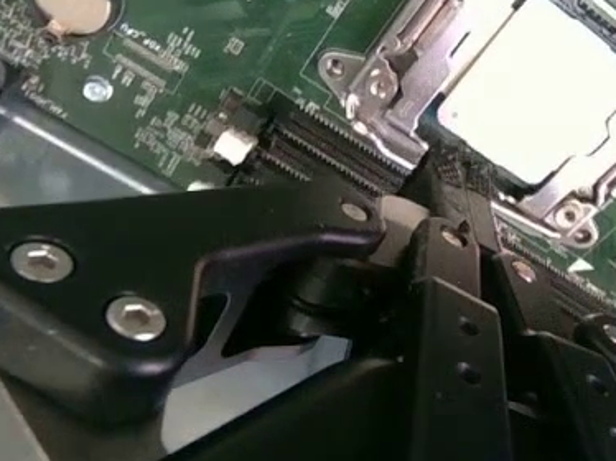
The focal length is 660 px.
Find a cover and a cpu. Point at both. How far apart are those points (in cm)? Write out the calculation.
Cover: pixel (590, 173), depth ≈ 18.9 cm
Cpu: pixel (534, 86), depth ≈ 17.3 cm
Difference across the image ≈ 2.9 cm
Depth difference = 18.9 - 17.3 = 1.6 cm
Total distance = √(difference across the image² + depth difference²) = √(2.9² + 1.6²) = 3.3 cm
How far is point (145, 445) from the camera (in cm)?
6.9
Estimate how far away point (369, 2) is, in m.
0.170
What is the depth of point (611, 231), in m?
0.207
